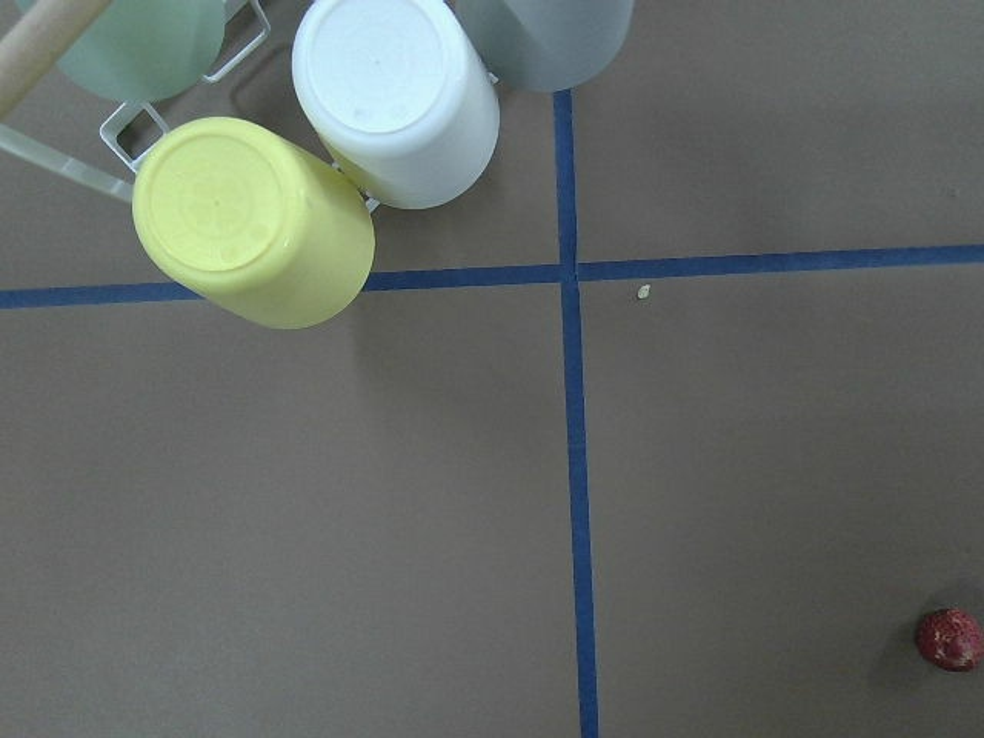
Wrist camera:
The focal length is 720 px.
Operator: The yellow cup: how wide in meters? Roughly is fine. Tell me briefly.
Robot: Around 0.06 m, I'd say.
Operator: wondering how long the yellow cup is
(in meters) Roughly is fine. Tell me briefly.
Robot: Approximately 0.10 m.
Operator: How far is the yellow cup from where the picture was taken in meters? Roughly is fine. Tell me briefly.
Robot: Maybe 0.23 m.
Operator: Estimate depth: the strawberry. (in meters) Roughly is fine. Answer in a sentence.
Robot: I'd say 0.36 m.
